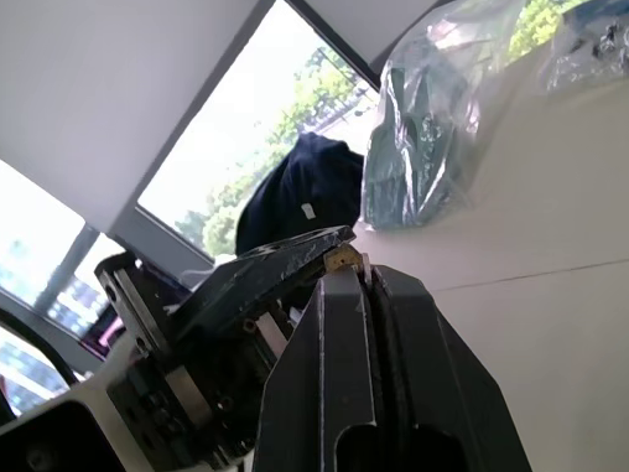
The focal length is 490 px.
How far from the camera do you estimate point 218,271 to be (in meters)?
0.145

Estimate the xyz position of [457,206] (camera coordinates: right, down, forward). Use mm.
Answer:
(147, -31, 503)

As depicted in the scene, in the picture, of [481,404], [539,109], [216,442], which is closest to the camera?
[481,404]

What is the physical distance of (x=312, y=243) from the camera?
11.7 centimetres

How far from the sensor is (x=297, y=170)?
0.991 m

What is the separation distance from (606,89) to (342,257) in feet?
1.304

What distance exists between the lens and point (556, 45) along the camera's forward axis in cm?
46.0

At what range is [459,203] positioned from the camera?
1.649ft

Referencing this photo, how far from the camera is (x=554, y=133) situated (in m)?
0.432

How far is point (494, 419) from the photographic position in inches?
2.40

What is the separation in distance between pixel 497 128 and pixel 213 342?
455 millimetres

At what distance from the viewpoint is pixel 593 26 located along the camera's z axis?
424 millimetres

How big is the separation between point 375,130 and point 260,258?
503 mm

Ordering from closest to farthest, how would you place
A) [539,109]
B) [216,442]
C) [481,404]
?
[481,404] < [216,442] < [539,109]

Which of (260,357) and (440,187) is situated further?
(440,187)

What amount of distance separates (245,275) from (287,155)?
94.6 cm

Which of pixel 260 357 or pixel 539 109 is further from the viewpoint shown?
pixel 539 109

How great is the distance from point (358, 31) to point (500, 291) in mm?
640

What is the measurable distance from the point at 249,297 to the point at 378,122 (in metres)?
0.509

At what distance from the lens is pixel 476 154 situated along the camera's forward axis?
528 millimetres

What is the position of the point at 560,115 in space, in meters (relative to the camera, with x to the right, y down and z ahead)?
(0.222, -0.109, 0.440)

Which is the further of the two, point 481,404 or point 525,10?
point 525,10

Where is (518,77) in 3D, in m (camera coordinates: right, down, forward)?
(0.222, -0.173, 0.532)
